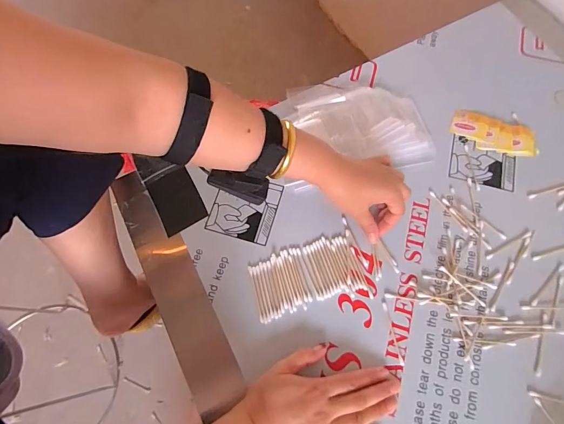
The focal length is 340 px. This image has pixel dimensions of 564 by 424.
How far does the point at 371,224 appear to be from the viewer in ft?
1.416

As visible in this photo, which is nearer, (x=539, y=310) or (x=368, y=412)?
(x=368, y=412)

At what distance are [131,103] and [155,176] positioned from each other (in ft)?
0.811

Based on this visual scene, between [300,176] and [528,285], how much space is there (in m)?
0.325

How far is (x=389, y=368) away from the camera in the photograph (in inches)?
15.72

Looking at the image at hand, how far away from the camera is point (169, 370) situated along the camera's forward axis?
840 mm

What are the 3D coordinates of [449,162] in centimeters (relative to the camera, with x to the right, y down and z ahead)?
(24.7, -7.3, 49.6)

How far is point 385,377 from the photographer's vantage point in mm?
388

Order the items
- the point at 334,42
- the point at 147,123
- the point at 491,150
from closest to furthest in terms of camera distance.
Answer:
the point at 147,123 → the point at 491,150 → the point at 334,42

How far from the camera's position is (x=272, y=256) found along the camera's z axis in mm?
449

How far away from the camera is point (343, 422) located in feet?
1.183

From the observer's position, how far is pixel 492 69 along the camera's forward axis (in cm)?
55.6

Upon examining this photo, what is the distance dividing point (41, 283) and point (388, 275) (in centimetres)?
91.8

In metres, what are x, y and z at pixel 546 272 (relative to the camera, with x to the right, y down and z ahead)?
(0.342, 0.078, 0.436)

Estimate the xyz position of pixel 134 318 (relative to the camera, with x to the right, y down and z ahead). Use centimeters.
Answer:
(-25.8, 18.6, 59.0)

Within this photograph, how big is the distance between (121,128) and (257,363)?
292 mm

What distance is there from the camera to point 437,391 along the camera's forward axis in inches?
15.40

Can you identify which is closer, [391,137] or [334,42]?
[391,137]

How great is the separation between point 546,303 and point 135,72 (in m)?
0.521

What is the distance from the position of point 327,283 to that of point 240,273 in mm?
114

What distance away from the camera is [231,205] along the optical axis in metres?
0.479

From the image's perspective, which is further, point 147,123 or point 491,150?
point 491,150

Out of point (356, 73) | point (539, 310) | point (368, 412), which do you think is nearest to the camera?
point (368, 412)
